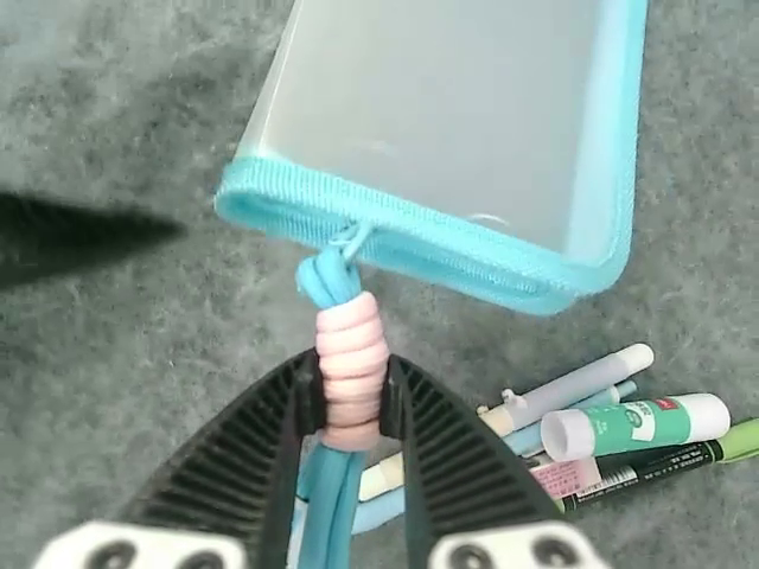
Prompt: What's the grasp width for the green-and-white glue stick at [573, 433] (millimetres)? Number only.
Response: 19

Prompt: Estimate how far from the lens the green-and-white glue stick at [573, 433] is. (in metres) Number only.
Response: 0.217

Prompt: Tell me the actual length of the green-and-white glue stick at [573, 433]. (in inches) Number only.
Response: 3.3

